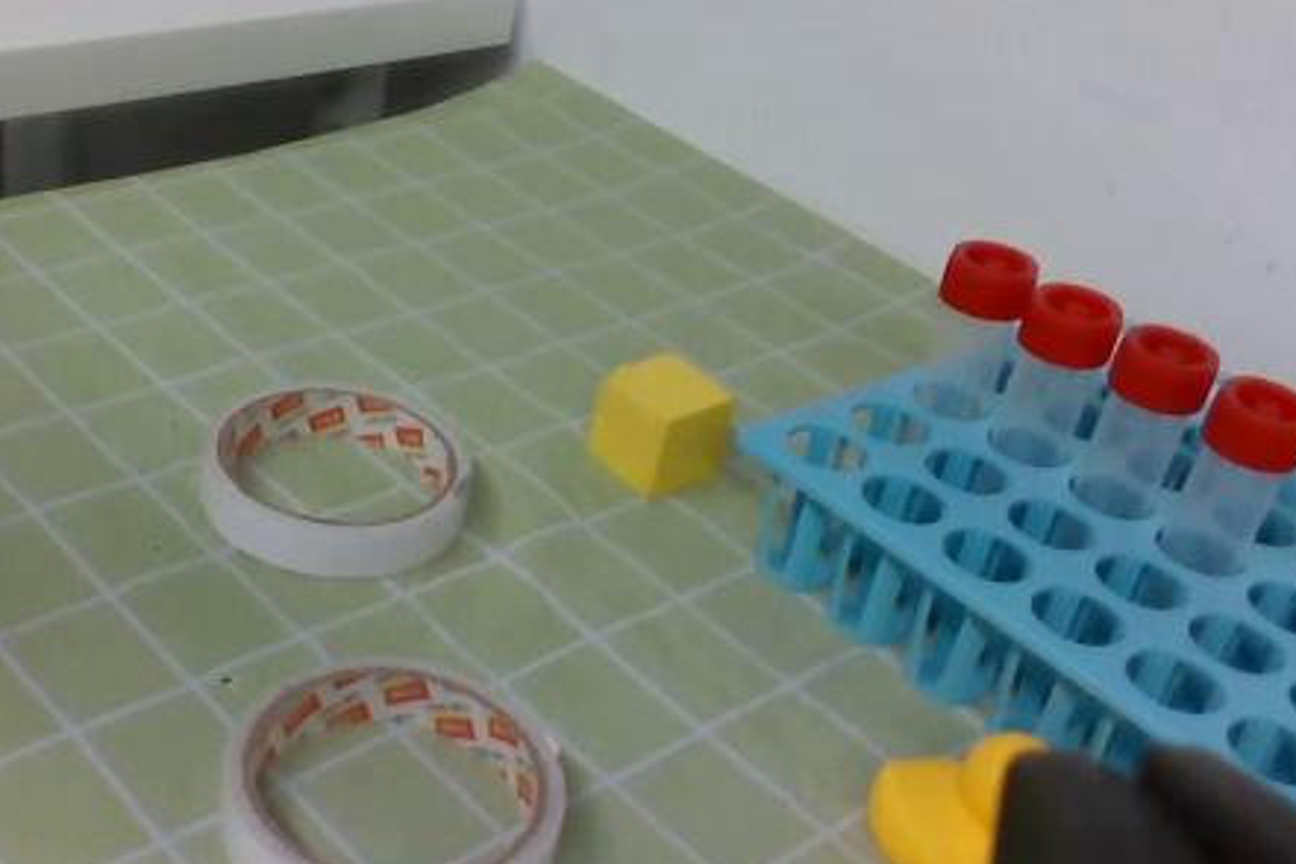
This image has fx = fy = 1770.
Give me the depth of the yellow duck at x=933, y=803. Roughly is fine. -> 50 cm
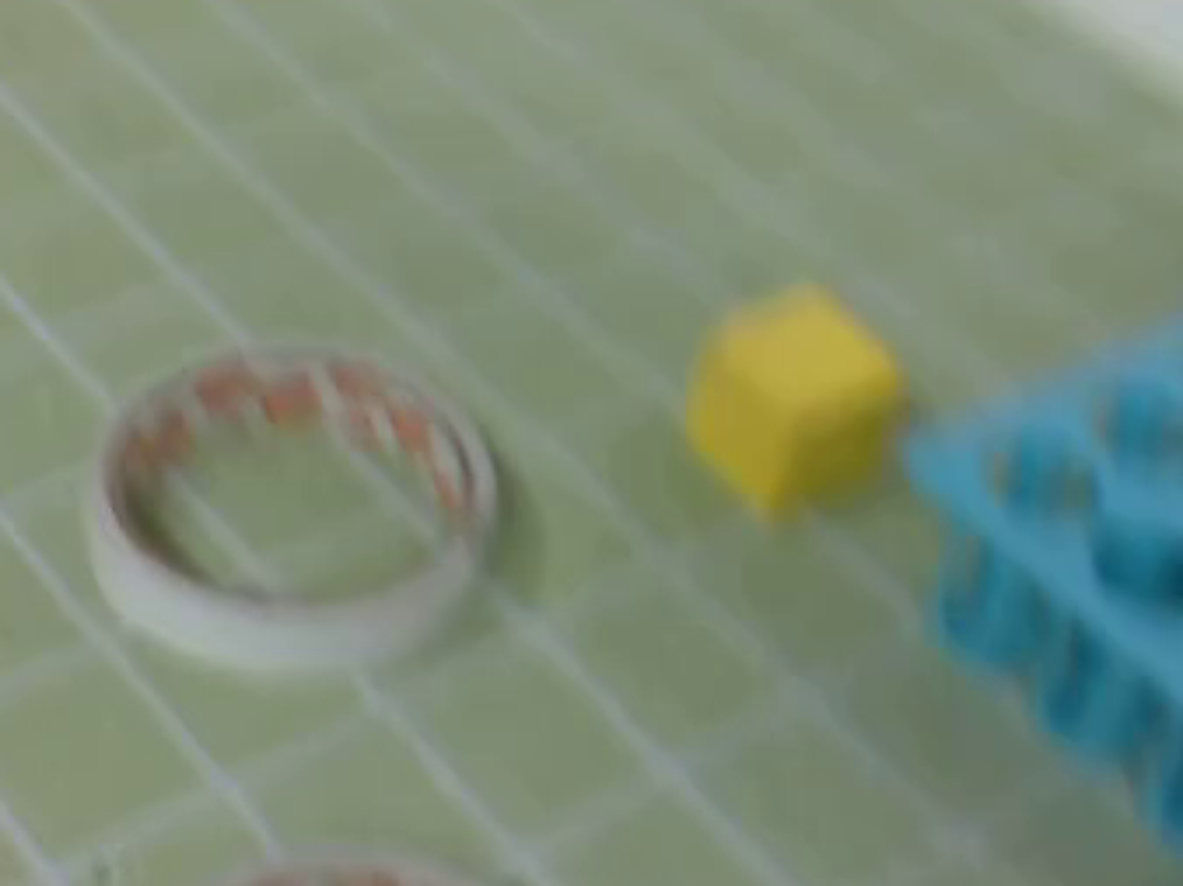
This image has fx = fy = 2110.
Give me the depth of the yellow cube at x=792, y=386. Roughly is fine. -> 52 cm
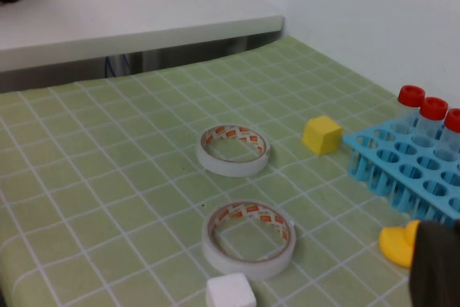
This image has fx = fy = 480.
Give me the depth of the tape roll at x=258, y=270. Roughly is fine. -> 46 cm
